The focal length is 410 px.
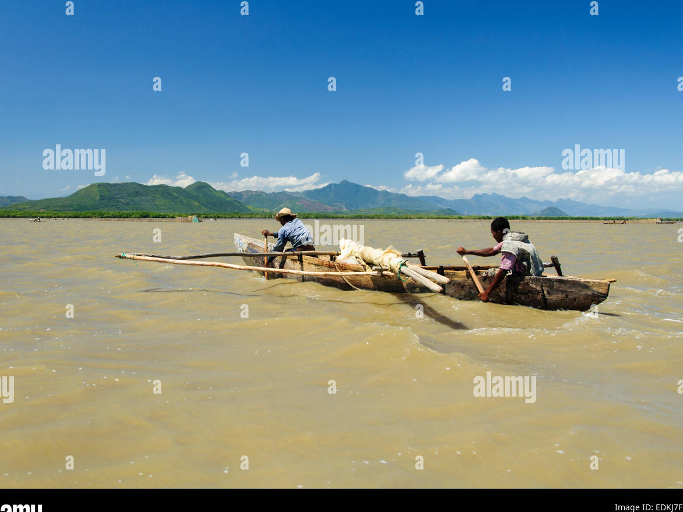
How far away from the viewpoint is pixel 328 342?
501 cm

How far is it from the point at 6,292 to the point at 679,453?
9.45 m

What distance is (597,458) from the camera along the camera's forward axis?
2.59 m

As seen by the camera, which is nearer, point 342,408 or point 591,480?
point 591,480

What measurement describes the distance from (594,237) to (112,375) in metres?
29.3

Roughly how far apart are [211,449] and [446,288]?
591cm

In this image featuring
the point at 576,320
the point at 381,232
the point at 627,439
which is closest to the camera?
the point at 627,439

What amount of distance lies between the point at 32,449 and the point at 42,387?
1.09 m

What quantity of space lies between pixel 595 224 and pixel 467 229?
30.9 m

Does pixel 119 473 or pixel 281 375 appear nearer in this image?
pixel 119 473

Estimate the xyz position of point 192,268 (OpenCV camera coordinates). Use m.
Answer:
(-4.46, 0.37, 12.02)

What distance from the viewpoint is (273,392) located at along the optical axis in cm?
352

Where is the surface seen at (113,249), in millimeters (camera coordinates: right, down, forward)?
(-9563, -289, 16835)

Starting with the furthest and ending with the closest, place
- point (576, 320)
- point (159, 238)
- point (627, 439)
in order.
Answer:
point (159, 238) > point (576, 320) > point (627, 439)

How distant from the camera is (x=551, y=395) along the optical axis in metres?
3.54

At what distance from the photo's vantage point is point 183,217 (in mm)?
73287

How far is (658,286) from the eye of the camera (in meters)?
9.18

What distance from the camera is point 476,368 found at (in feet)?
13.3

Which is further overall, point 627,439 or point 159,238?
point 159,238

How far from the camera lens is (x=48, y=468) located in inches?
93.7

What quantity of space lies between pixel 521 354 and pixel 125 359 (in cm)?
440

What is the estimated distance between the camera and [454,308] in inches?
281

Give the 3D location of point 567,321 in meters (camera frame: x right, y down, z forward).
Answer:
(3.33, 0.97, 6.06)
